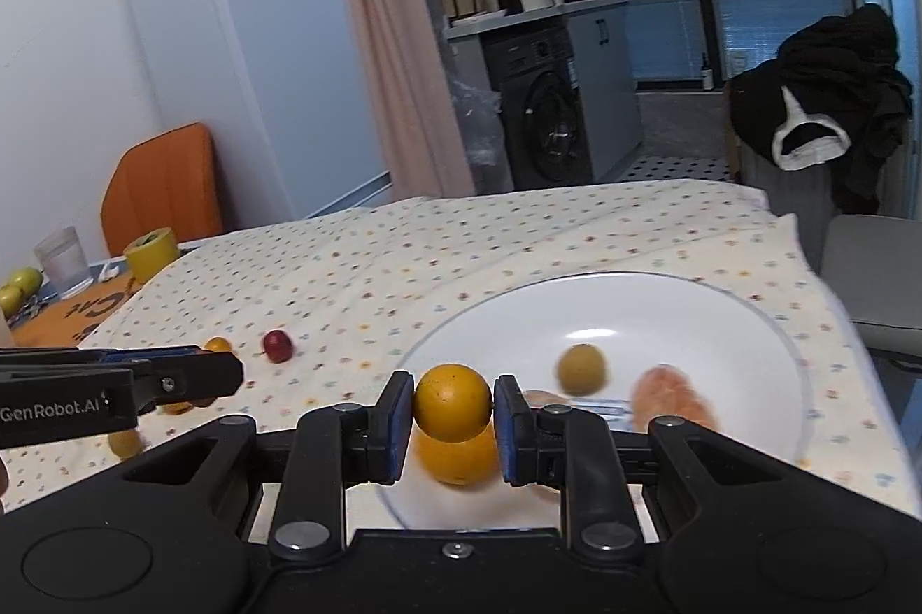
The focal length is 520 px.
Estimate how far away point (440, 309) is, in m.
0.397
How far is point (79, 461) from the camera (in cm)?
30.6
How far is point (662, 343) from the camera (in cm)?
27.8
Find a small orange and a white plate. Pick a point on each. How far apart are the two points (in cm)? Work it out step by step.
Small orange: at (451, 393), depth ≈ 13.0 cm
White plate: at (646, 321), depth ≈ 29.0 cm
Difference across the image ≈ 11.1 cm
Depth difference = 29.0 - 13.0 = 16.0 cm
Straight-line distance = √(difference across the image² + depth difference²) = √(11.1² + 16.0²) = 19.5 cm
